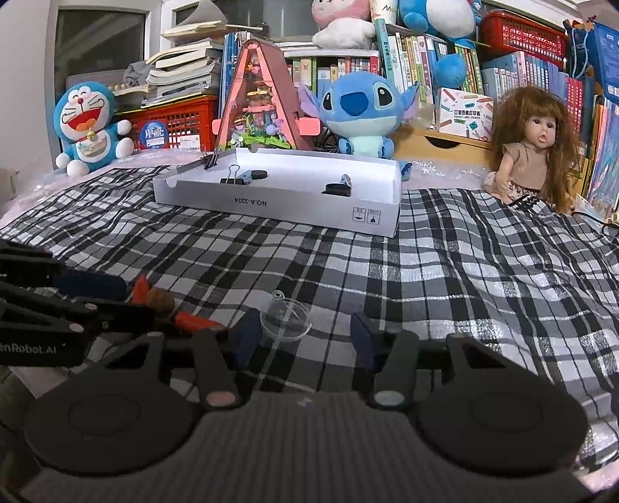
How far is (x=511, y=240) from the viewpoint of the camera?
267 mm

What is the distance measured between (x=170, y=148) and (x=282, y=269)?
1.929 feet

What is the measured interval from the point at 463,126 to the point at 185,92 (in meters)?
0.595

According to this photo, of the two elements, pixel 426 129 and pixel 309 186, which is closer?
pixel 309 186

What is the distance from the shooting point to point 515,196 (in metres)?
0.378

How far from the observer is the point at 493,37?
0.411 meters

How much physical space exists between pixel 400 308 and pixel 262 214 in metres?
0.172

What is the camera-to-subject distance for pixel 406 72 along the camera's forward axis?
1.671 ft

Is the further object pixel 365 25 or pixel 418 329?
pixel 365 25

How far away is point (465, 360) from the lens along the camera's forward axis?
0.215 ft

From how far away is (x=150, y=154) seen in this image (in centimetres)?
59.5

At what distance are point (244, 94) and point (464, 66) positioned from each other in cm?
43.3

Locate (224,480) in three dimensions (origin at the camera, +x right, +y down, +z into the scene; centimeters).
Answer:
(-1.3, 3.7, 3.3)

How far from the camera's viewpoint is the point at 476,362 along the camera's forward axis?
6.9 centimetres

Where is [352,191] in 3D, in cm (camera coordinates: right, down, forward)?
(6.2, -7.2, 37.6)

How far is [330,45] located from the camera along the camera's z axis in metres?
0.511

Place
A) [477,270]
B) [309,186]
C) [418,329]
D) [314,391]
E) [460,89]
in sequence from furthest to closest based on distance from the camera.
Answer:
[460,89]
[309,186]
[477,270]
[418,329]
[314,391]
